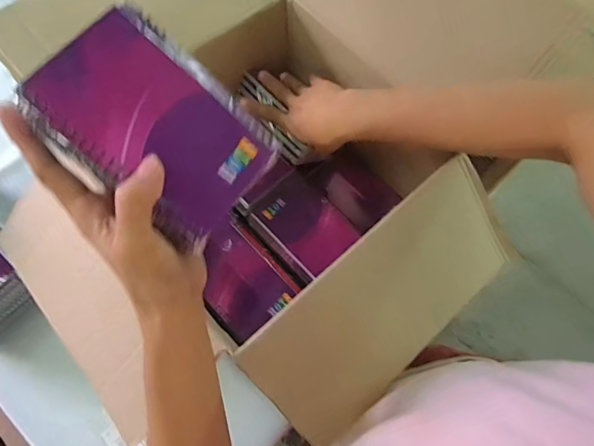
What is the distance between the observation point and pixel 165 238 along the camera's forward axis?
0.813 feet

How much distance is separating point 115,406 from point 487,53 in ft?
1.554

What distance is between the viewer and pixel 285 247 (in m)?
0.500

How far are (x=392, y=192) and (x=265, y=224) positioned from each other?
0.195 meters

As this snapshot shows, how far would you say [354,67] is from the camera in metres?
0.471

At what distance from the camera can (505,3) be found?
33.9cm

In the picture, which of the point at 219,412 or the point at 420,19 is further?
the point at 420,19

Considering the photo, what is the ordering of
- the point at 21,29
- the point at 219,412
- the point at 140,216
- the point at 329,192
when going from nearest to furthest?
the point at 140,216 < the point at 219,412 < the point at 21,29 < the point at 329,192

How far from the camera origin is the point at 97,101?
24.4 centimetres

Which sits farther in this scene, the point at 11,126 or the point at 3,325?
the point at 3,325

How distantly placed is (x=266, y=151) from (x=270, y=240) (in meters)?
0.241

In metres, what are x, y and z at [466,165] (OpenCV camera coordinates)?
(0.171, -0.058, 0.411)

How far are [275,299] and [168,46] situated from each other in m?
0.298

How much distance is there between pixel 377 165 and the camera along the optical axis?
1.902 ft

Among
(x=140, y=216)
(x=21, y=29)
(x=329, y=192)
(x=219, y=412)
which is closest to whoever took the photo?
(x=140, y=216)

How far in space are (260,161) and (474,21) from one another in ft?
0.780

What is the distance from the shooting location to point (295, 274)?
1.614 ft

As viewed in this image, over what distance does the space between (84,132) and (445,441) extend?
27.3 centimetres

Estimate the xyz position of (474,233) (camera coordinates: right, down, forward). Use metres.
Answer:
(0.190, 0.011, 0.435)

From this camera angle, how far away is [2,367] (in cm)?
63.5

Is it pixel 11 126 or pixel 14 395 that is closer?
pixel 11 126

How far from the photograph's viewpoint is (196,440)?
0.966 feet

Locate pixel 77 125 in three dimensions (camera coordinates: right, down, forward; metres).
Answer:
(-0.125, -0.056, 0.238)
